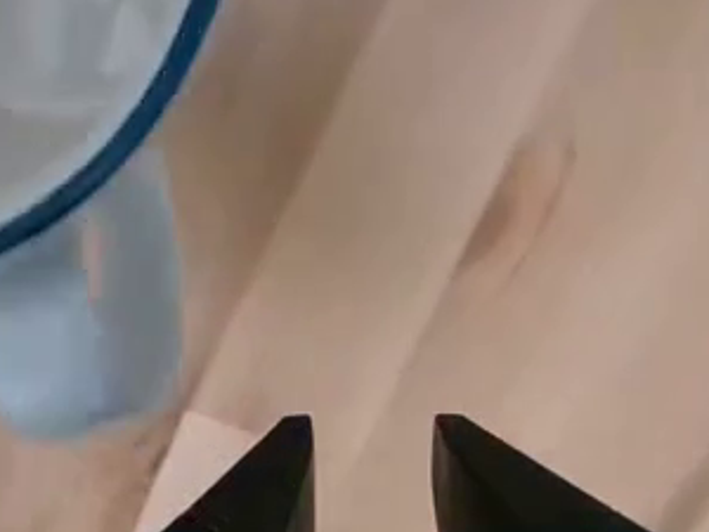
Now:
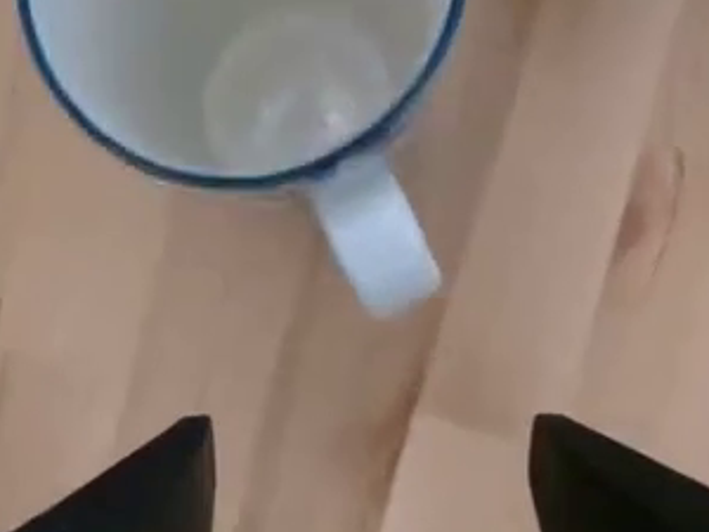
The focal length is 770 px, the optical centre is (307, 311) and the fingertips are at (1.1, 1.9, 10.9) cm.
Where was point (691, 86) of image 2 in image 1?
[611, 42]
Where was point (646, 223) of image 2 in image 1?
[510, 221]
